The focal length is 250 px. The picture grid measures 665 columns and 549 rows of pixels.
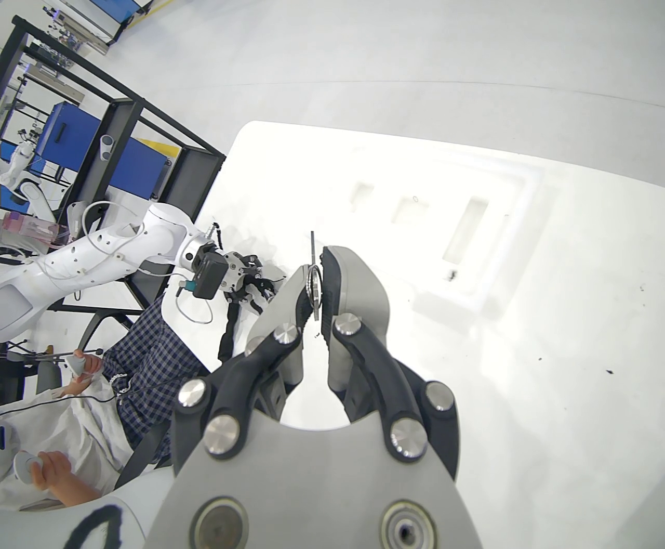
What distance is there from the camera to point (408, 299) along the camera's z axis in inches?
15.17

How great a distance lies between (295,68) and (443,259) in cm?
178.3

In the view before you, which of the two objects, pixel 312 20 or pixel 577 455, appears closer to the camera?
pixel 577 455

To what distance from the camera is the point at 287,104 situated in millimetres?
1507

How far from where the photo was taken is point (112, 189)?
2.663m

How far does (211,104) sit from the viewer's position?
76.14 inches

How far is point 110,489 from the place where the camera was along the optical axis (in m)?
0.618

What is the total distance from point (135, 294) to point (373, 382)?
4.678 feet

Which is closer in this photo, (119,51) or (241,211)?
(241,211)

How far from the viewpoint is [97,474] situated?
0.610 metres

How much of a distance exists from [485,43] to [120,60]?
202.27 inches

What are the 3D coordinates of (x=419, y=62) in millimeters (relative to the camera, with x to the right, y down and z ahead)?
(465, -988, 1149)

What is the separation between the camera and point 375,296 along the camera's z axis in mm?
99

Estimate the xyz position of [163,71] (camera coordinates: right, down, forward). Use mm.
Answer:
(-1762, -2127, 2567)

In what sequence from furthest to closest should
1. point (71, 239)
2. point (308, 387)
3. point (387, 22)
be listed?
point (387, 22), point (71, 239), point (308, 387)

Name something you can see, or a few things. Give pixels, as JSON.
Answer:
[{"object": "key", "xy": [312, 248]}]

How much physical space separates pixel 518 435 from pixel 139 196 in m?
2.426

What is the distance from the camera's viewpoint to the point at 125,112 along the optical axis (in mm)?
828
